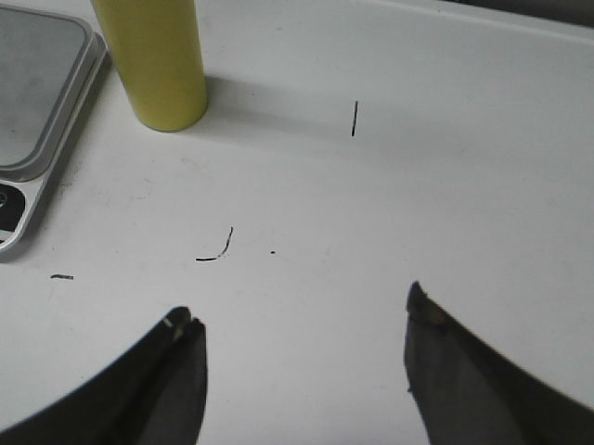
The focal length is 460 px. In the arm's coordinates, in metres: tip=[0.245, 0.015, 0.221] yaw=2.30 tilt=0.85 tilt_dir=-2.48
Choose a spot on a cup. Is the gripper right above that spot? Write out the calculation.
Cup: pixel (151, 34)
Where the gripper would land: (284, 409)
Offset right in the image ~ -0.085 m
Offset up in the image ~ 0.207 m
Image right, in the arm's axes = (cos(yaw), sin(yaw)) = (cos(2.30), sin(2.30)) = (-0.666, 0.746)
Image up, in the arm's axes = (-sin(yaw), cos(yaw)) = (-0.746, -0.666)
Move = offset right * image right + offset up * image up = -0.085 * (-0.666, 0.746) + 0.207 * (-0.746, -0.666) = (-0.098, -0.201) m
Target = tip + move = (0.245, 0.015) + (-0.098, -0.201) = (0.147, -0.186) m
Distance to move = sqrt((-0.098)**2 + (-0.201)**2) = 0.224 m
Lined up (within 0.02 m)? 0.224 >= 0.02, so no
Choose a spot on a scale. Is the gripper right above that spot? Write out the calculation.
Scale: pixel (52, 55)
Where the gripper would land: (284, 409)
Offset right in the image ~ -0.180 m
Offset up in the image ~ 0.251 m
Image right, in the arm's axes = (cos(yaw), sin(yaw)) = (cos(2.30), sin(2.30)) = (-0.666, 0.746)
Image up, in the arm's axes = (-sin(yaw), cos(yaw)) = (-0.746, -0.666)
Move = offset right * image right + offset up * image up = -0.180 * (-0.666, 0.746) + 0.251 * (-0.746, -0.666) = (-0.067, -0.301) m
Target = tip + move = (0.245, 0.015) + (-0.067, -0.301) = (0.178, -0.286) m
Distance to move = sqrt((-0.067)**2 + (-0.301)**2) = 0.308 m
Lined up (within 0.02 m)? 0.308 >= 0.02, so no
